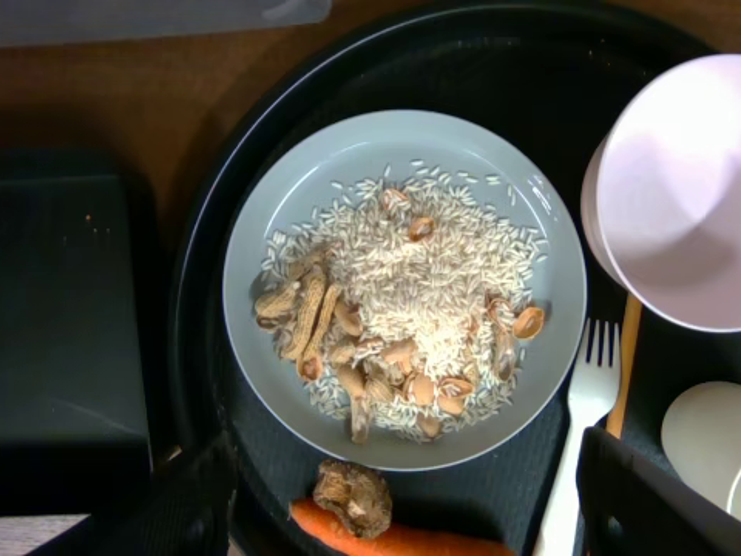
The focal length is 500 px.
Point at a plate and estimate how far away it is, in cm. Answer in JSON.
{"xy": [372, 144], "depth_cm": 26.4}
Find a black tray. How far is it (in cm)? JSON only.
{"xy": [534, 68], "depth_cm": 26.6}
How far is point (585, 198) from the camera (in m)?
0.24
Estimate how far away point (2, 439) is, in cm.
29.5
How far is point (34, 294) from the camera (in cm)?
28.7
